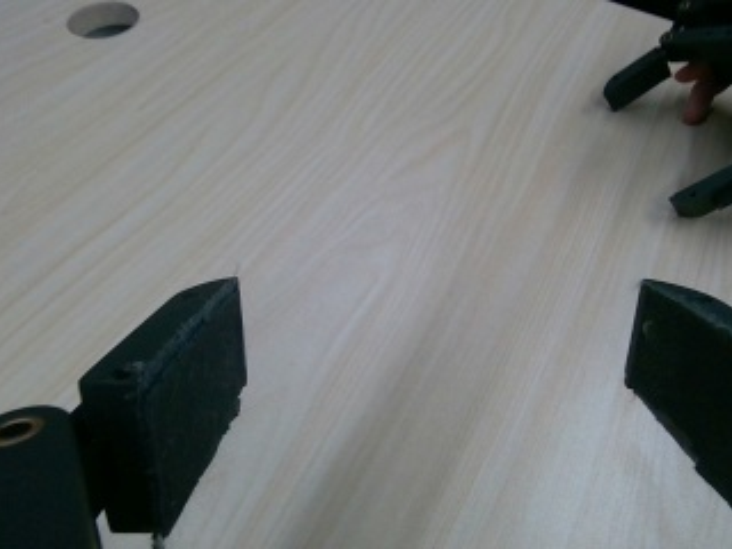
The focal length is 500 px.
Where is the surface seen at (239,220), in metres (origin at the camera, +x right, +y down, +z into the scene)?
(-0.068, -0.029, 0.271)

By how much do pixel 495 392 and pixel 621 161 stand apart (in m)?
0.18

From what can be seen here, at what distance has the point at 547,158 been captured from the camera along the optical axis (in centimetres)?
30.1

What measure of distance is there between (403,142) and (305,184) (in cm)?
6.8

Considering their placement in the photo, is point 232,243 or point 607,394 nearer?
point 607,394

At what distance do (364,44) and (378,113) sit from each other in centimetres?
7.6

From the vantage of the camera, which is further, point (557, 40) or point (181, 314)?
point (557, 40)

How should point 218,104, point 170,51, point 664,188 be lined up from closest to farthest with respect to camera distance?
point 664,188 → point 218,104 → point 170,51

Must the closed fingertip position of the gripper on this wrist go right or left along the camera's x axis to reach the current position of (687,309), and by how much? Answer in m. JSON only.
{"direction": "right", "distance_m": 0.038}

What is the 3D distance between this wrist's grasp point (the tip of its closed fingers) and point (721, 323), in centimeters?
5.5

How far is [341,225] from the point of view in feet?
0.89

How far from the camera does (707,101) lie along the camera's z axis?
31.1cm

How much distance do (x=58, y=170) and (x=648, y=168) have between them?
35.0 cm

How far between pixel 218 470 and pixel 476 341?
125 mm

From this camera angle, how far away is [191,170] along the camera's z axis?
0.955ft

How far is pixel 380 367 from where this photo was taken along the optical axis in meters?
0.23

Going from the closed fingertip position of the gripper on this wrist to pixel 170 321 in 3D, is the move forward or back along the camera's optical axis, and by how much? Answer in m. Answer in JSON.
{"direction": "back", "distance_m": 0.032}

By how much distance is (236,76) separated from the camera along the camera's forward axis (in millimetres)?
339

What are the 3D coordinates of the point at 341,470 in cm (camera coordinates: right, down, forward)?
(-0.9, 7.9, 20.1)

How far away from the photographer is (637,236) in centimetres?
26.9

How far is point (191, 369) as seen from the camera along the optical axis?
7.8cm

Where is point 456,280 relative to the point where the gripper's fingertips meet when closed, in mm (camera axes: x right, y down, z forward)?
(30, -5, 138)

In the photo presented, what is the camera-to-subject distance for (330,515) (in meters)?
0.19

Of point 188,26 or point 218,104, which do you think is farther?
point 188,26

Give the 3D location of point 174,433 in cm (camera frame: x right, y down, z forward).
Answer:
(-2.7, 2.3, 7.3)

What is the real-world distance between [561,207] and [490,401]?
0.418ft

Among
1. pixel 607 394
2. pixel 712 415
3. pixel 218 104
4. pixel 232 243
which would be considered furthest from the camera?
pixel 218 104
